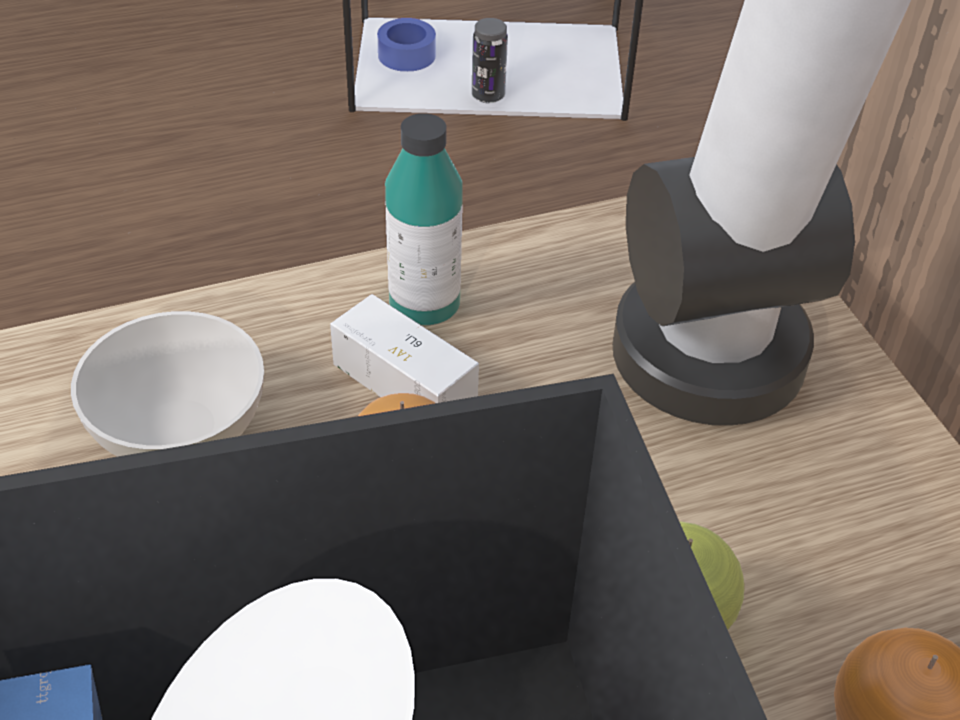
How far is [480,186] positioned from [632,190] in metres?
1.378

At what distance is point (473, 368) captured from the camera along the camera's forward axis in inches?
33.30

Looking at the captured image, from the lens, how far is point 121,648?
64.2cm

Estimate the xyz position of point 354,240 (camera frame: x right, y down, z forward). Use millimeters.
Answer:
(-206, -196, 2098)

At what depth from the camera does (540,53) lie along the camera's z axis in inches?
97.86

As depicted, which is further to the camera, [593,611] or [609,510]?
[593,611]

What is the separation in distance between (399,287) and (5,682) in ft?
1.388

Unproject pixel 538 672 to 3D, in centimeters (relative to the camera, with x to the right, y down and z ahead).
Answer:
(3.3, 17.9, 73.1)

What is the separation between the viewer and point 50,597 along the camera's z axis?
0.599 metres

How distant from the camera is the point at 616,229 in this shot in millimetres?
1012

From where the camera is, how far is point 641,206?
32.75 inches

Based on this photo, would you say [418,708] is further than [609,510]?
Yes

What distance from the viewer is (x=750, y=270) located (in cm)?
78.8

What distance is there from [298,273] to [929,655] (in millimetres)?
526

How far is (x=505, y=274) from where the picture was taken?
0.971 m

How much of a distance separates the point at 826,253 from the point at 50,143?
70.32 inches

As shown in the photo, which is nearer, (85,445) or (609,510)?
(609,510)
